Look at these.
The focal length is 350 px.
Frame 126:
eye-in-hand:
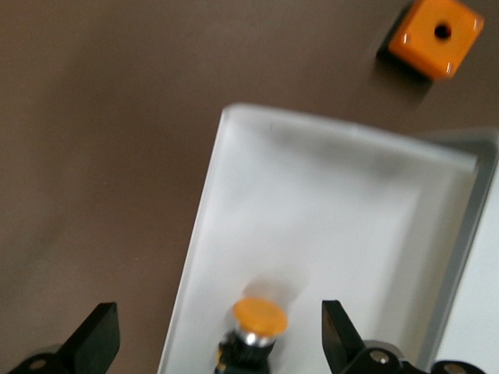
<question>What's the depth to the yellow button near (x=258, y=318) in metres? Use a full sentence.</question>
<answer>Judging by eye, the yellow button near (x=258, y=318) is 0.245 m from the camera.</answer>
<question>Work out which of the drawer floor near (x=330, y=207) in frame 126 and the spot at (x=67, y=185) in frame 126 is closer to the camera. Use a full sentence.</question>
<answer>For the drawer floor near (x=330, y=207) in frame 126 versus the spot at (x=67, y=185) in frame 126, closer to the camera is the drawer floor near (x=330, y=207) in frame 126.</answer>
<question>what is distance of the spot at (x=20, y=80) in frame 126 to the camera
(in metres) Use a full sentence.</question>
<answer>The estimated depth of the spot at (x=20, y=80) in frame 126 from the camera is 0.419 m.</answer>
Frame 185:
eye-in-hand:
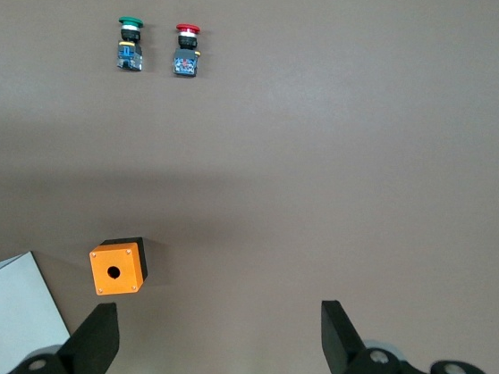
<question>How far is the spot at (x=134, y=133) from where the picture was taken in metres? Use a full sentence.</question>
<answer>The spot at (x=134, y=133) lies at roughly 0.597 m from the camera.</answer>
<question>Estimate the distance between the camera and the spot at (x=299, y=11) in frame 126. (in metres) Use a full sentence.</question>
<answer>The spot at (x=299, y=11) in frame 126 appears at a camera distance of 0.443 m.</answer>
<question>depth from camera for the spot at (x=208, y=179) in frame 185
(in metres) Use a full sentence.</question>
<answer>From where the picture was taken, the spot at (x=208, y=179) in frame 185 is about 0.613 m away.</answer>
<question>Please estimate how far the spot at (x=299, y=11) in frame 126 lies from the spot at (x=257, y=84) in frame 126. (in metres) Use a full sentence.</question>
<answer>Going straight from the spot at (x=299, y=11) in frame 126 to the spot at (x=257, y=84) in frame 126 covers 0.108 m.</answer>
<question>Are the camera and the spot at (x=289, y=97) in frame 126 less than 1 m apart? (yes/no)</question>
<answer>yes</answer>
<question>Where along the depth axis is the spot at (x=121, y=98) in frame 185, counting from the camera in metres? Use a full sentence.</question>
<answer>Looking through the camera, the spot at (x=121, y=98) in frame 185 is about 0.587 m away.</answer>
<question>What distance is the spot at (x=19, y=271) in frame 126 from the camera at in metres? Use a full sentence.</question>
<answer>The estimated depth of the spot at (x=19, y=271) in frame 126 from the camera is 0.451 m.</answer>
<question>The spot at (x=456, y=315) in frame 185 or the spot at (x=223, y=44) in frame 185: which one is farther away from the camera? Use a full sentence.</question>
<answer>Between the spot at (x=456, y=315) in frame 185 and the spot at (x=223, y=44) in frame 185, the one lying at greater depth is the spot at (x=456, y=315) in frame 185.</answer>
